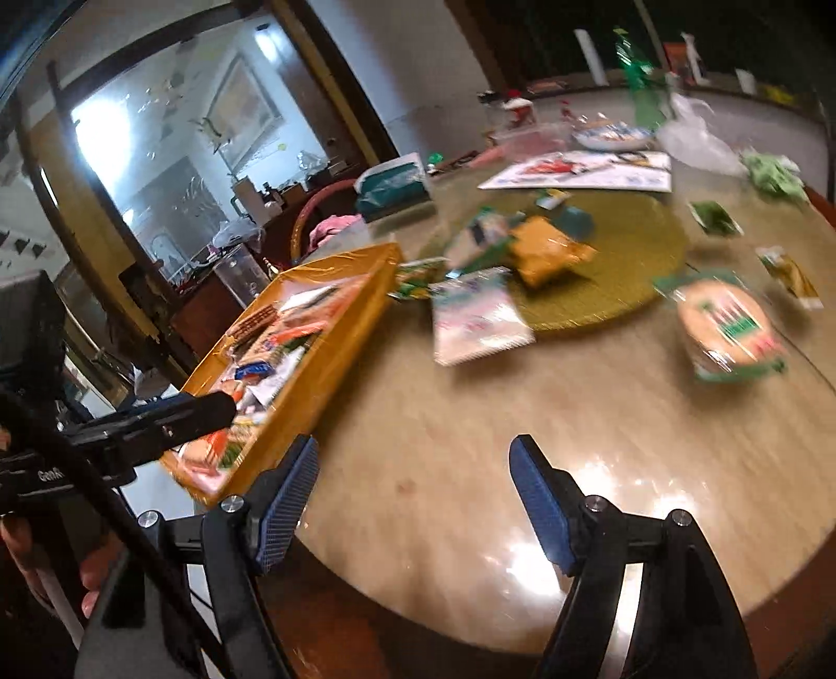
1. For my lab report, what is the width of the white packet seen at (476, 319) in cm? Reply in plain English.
In reality, the white packet seen at (476, 319) is 6.3 cm wide.
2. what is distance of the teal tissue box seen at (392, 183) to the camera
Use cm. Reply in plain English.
The teal tissue box seen at (392, 183) sits 53.3 cm from the camera.
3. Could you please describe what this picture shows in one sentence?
A two-jawed gripper is held over a shiny, rounded table with packaged snacks scattered on it and a yellow-orange box full of packets at the left.
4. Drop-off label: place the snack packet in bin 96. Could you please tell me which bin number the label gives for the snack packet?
Bin 96
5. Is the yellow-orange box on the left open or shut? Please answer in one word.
Open
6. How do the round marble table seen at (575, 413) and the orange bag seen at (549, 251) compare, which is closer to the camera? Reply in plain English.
Looking at the round marble table seen at (575, 413) and the orange bag seen at (549, 251), the camera sits closer to the round marble table.
